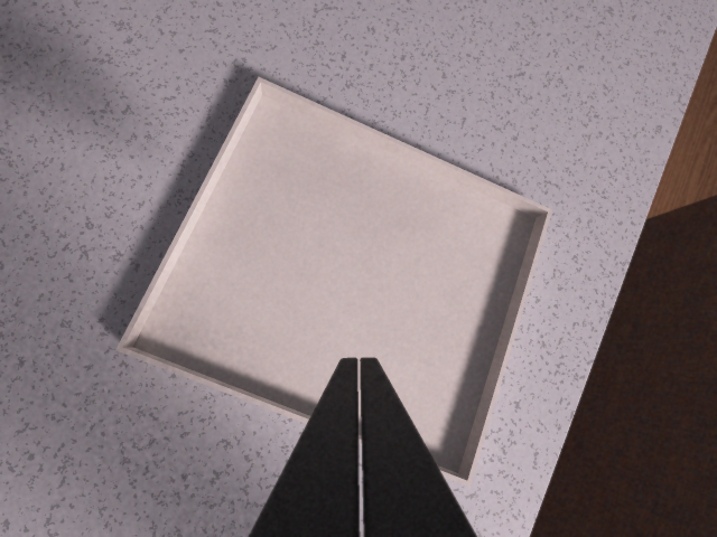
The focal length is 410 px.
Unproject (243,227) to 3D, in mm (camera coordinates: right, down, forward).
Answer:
(-73, -26, 262)

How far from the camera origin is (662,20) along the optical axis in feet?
1.161

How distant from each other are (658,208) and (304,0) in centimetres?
120.2

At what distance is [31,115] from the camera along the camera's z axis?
0.257m

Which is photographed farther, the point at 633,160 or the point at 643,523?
the point at 643,523

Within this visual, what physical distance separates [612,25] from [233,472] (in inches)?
17.48

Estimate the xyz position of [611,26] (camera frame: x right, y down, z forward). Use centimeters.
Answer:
(21.2, -20.3, 34.4)

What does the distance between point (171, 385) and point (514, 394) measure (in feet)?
0.714

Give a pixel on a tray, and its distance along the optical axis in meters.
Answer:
(344, 274), 0.267 meters

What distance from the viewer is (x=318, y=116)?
0.918ft

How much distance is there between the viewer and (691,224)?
2.430 ft

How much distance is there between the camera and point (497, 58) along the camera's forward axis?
32.0cm

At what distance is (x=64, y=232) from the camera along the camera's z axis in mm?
248

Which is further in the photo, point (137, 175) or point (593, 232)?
point (593, 232)

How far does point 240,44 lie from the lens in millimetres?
288

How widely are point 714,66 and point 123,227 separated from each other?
169.9cm

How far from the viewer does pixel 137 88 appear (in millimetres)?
271

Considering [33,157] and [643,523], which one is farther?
[643,523]
